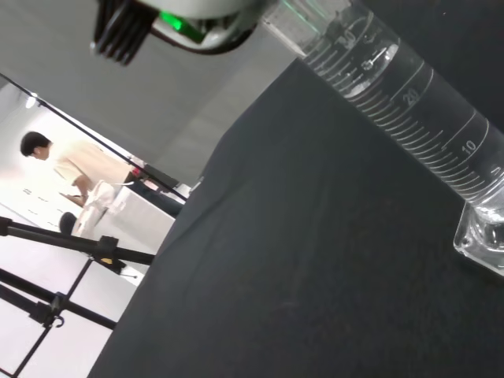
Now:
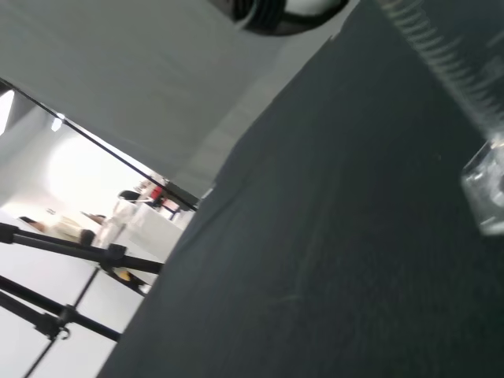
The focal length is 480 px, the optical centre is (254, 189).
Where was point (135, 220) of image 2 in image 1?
[116, 203]
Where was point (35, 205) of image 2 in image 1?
[9, 184]
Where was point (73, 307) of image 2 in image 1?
[66, 296]
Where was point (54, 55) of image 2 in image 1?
[34, 39]
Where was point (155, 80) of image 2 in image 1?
[137, 66]
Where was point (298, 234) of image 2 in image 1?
[288, 246]
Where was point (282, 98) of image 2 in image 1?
[267, 98]
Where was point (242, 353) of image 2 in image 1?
[242, 351]
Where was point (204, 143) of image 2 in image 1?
[186, 129]
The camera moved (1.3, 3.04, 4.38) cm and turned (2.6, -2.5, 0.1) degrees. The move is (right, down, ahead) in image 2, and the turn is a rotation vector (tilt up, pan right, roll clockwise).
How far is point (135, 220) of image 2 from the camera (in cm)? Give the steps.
Same point in image 1: (116, 203)
Lens distortion: small
Corrected for the turn = (116, 203) rotated by (-2.6, 2.5, -0.1) degrees = (138, 225)
Shift in y = 225 - 220 = 5 px, too small to triangulate
Depth by eye ≈ 268.7 cm
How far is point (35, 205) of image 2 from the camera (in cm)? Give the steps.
Same point in image 1: (9, 184)
Lens distortion: small
Corrected for the turn = (9, 184) rotated by (-2.6, 2.5, -0.1) degrees = (35, 206)
Shift in y = 206 - 205 = 1 px, too small to triangulate
Depth by eye ≈ 668.5 cm
